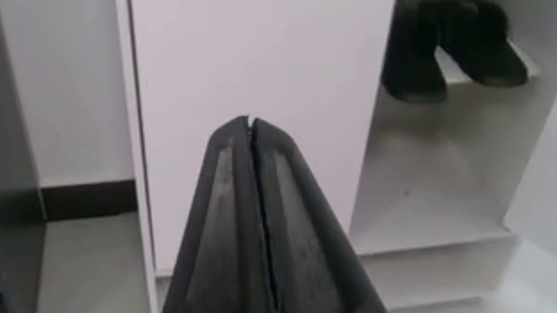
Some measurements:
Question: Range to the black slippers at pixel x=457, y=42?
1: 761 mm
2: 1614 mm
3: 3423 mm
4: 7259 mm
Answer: 1

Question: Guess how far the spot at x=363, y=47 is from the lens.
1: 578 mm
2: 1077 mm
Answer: 1

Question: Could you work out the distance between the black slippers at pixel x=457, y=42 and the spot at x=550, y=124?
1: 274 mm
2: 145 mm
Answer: 2

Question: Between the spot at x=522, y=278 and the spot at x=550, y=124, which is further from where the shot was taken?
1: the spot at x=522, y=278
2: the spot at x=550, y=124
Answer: 1

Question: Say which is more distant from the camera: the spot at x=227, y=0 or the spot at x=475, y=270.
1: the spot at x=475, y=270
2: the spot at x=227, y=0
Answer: 1

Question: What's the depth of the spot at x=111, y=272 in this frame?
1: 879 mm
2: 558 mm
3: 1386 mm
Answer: 1

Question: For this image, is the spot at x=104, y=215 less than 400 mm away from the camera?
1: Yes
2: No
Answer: 2

